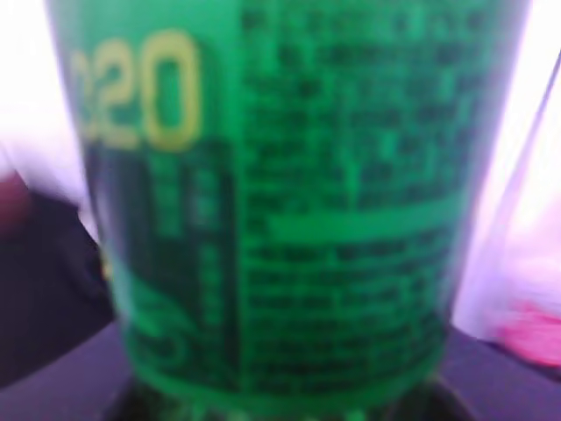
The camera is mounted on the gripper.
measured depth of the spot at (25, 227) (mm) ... 586
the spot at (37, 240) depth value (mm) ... 566
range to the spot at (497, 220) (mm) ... 411
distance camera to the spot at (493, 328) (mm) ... 424
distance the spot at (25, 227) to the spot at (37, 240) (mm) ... 37
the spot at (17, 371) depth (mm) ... 411
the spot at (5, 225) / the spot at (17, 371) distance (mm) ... 228
